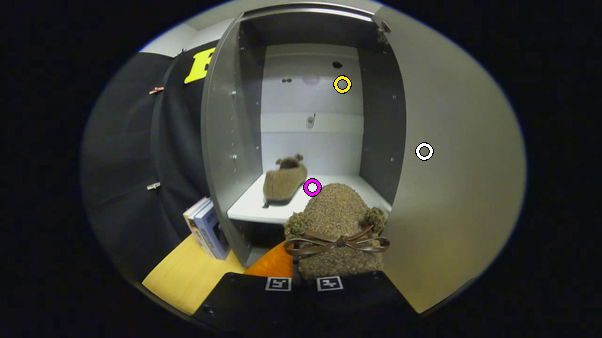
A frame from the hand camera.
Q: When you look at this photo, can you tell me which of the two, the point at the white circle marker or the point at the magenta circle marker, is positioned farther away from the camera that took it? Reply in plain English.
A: The point at the magenta circle marker.
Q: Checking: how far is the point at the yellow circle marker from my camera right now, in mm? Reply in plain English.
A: The depth is 428 millimetres.
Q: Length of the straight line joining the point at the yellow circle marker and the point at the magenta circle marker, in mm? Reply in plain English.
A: Estimated: 411 millimetres.
